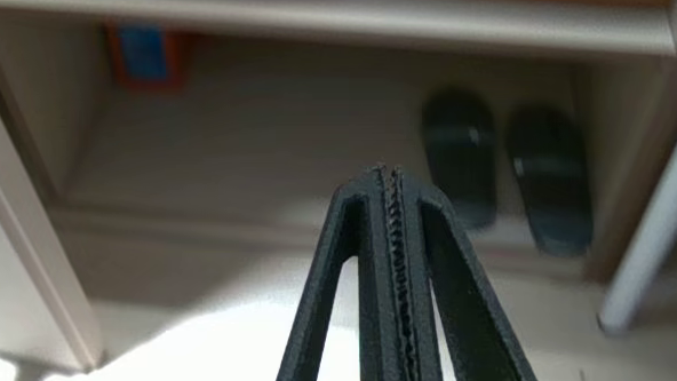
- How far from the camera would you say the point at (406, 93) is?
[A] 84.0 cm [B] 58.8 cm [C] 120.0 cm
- C
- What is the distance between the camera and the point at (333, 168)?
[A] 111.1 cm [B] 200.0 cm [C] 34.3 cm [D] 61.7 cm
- A
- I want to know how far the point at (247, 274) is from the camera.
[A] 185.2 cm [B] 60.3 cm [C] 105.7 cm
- C
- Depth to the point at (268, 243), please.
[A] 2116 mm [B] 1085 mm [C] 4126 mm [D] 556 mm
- B
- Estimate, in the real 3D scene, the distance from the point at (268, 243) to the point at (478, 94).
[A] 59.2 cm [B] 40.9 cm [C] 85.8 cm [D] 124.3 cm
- B
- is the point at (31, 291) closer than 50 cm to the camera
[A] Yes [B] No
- B
